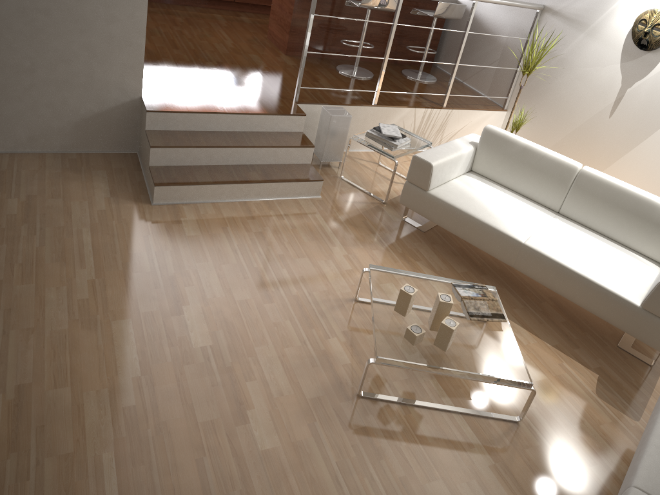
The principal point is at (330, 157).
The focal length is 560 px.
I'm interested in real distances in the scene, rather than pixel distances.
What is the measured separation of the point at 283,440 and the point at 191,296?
3.12 ft

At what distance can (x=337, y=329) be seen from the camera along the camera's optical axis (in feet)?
9.78

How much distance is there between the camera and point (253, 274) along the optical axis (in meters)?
3.25

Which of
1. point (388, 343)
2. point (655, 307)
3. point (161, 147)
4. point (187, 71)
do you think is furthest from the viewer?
point (187, 71)

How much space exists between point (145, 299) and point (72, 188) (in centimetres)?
118

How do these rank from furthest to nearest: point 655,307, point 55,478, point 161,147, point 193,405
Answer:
point 161,147
point 655,307
point 193,405
point 55,478

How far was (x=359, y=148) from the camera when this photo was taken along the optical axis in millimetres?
5117

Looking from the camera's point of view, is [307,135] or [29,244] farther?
[307,135]

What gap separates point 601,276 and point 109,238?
285cm

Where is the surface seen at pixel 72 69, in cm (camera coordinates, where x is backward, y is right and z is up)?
(-381, -174, 59)

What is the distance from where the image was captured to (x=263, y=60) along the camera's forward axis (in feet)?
17.9

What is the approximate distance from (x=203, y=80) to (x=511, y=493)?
11.6ft

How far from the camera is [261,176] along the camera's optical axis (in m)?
4.00

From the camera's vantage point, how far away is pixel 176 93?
4275mm

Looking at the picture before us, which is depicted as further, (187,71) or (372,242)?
(187,71)

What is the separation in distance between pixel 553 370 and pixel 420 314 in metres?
0.85

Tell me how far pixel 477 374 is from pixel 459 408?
0.24m

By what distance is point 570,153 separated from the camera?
496 cm

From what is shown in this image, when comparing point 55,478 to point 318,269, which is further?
point 318,269

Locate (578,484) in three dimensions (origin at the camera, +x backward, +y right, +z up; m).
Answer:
(-2.42, 1.07, -1.40)

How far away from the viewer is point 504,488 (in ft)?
7.66

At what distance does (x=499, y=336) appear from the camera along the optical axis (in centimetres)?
280

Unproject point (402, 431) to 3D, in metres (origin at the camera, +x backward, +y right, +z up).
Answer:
(-2.48, 0.32, -1.21)
